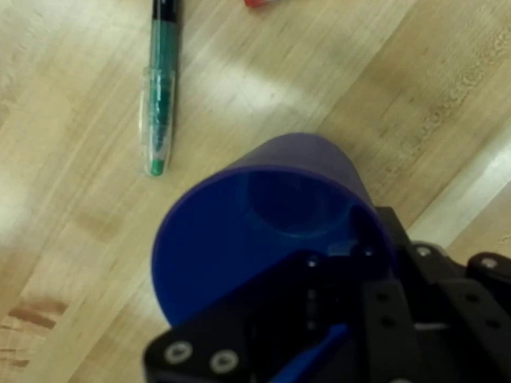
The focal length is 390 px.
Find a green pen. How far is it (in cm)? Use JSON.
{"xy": [161, 88], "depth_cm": 19.6}
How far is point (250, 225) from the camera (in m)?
0.217
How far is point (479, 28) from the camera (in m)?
0.202
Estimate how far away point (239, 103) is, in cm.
21.0
